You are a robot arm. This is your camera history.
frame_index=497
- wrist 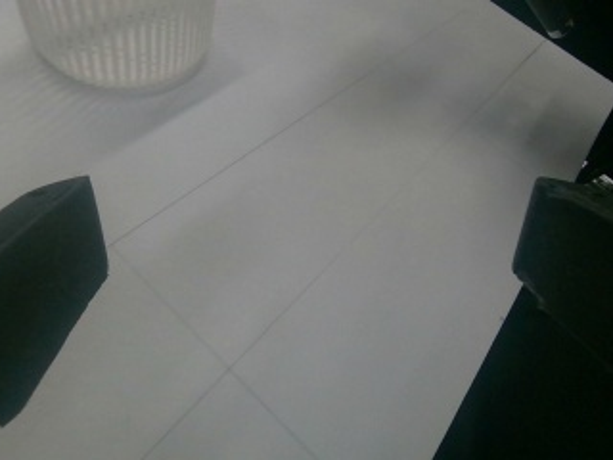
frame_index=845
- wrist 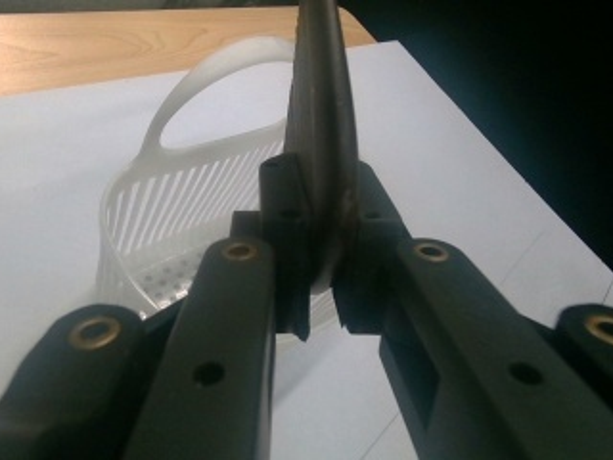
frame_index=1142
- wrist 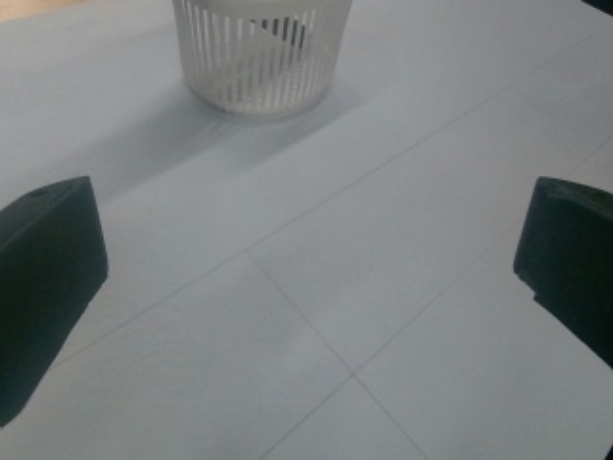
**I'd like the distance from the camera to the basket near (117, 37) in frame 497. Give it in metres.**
Measured from the camera, the basket near (117, 37) in frame 497 is 0.237 meters away.

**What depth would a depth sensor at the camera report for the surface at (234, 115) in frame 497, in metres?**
The range from the camera to the surface at (234, 115) in frame 497 is 0.299 meters.

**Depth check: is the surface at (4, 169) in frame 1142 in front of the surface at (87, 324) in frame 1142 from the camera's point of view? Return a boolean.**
False

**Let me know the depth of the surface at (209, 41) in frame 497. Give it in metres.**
From the lens, the surface at (209, 41) in frame 497 is about 0.312 meters away.

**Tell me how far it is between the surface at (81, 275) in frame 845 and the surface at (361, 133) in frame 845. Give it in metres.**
A string stretched from the surface at (81, 275) in frame 845 to the surface at (361, 133) in frame 845 would measure 0.286 meters.

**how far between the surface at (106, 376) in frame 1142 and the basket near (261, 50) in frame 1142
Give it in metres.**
As the crow flies, the surface at (106, 376) in frame 1142 to the basket near (261, 50) in frame 1142 is 0.209 meters.

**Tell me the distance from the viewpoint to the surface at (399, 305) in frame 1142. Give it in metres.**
The depth of the surface at (399, 305) in frame 1142 is 0.245 meters.

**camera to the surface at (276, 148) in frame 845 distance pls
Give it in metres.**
The range from the camera to the surface at (276, 148) in frame 845 is 0.226 meters.

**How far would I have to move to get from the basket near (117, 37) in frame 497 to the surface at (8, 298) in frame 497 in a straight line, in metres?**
The real-world distance between the basket near (117, 37) in frame 497 and the surface at (8, 298) in frame 497 is approximately 0.227 meters.

